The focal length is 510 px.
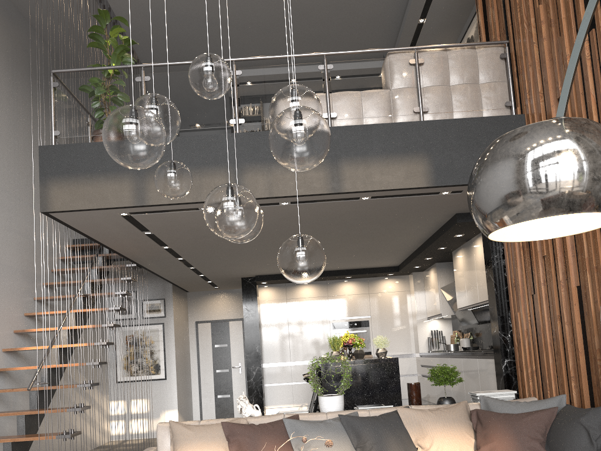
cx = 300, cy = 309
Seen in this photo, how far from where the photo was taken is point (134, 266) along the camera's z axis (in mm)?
7109

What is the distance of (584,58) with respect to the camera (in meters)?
3.59

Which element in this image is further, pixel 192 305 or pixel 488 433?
pixel 192 305

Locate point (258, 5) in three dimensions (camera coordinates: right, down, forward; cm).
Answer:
(-56, -407, 690)

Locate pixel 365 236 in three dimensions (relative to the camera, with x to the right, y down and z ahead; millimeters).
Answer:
(807, -890, 6332)

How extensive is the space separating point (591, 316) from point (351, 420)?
190cm

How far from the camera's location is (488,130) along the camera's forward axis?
454cm

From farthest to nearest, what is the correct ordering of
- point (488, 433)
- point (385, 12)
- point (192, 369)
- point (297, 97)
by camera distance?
point (192, 369), point (385, 12), point (488, 433), point (297, 97)

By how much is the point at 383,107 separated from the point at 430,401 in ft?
16.7

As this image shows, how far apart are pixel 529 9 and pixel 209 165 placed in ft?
9.86

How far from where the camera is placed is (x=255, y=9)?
6.97 m

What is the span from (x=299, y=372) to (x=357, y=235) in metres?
3.56

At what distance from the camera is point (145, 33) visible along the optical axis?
288 inches

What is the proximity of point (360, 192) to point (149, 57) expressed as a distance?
525cm

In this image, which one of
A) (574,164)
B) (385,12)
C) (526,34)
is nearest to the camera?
(574,164)

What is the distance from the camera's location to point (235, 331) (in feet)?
33.4

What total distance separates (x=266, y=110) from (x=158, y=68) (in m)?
4.56

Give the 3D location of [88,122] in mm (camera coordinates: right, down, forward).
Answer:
(-1913, -1682, 4631)

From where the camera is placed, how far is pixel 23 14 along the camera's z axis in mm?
6766

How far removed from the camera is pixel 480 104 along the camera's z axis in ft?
15.2

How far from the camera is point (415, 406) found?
3943mm

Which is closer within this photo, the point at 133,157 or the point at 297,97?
the point at 133,157
